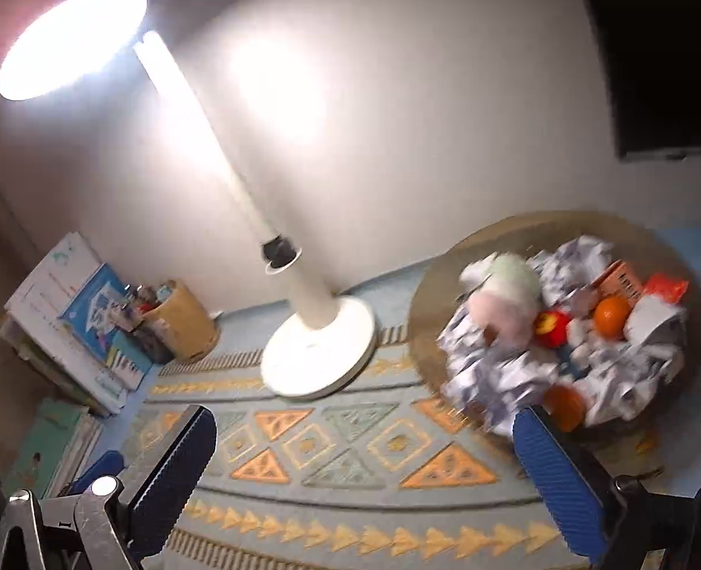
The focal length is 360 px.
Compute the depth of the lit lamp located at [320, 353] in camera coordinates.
around 41.8 cm
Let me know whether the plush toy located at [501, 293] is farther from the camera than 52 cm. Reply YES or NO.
NO
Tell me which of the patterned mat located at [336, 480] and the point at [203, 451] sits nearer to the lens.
the point at [203, 451]
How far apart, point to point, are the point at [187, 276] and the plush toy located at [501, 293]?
around 49.9 cm
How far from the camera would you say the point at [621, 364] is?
around 18.7 cm
